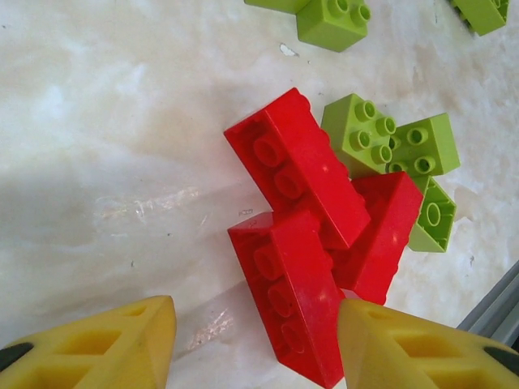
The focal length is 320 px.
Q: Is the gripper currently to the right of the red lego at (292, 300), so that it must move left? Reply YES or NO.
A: NO.
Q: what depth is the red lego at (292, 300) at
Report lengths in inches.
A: 4.5
